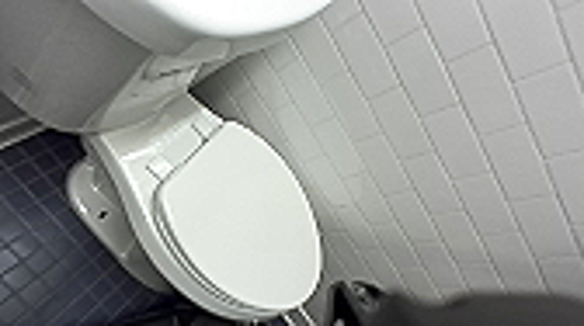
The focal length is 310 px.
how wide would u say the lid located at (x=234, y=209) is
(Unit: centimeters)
42.4 centimeters.
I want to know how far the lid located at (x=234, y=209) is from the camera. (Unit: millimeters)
681 millimeters.
